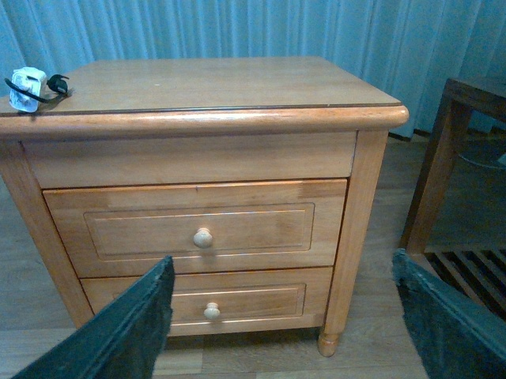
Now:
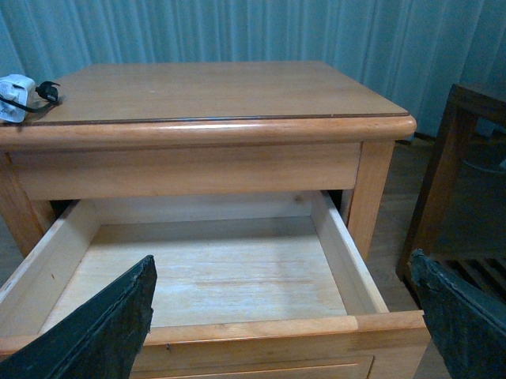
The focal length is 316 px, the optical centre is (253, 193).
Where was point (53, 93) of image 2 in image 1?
[63, 86]
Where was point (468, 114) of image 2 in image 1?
[463, 108]
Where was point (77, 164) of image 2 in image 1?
[87, 152]
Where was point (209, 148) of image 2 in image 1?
[211, 136]
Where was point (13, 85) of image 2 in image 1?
[27, 77]
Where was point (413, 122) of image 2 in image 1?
[405, 112]
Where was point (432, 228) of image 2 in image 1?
[429, 220]
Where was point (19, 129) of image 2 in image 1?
[32, 118]
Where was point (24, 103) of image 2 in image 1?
[38, 93]
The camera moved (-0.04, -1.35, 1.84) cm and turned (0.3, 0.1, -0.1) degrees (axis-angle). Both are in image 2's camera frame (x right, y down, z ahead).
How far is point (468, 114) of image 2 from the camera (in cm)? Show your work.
In image 1: (463, 108)
Lens distortion: small
Corrected for the turn = (463, 108) rotated by (-0.3, -0.1, 0.1) degrees = (462, 110)
Shift in x = 462 - 468 = -6 px, too small to triangulate
Depth: about 59.2 cm
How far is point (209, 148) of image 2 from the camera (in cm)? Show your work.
In image 1: (211, 136)
Lens distortion: small
Corrected for the turn = (211, 136) rotated by (-0.3, -0.1, 0.1) degrees = (211, 138)
Shift in y = 138 - 148 = -10 px
Pixels from centre = 138 - 193 = -55 px
Depth = (focal length * move down - pixels from centre * move ahead) / shift = (316 * (-1.35) - (-55) * 1.84) / (-10) = (-426.6 - (-101.2)) / (-10) = -325.4 / (-10) = 32.5 cm
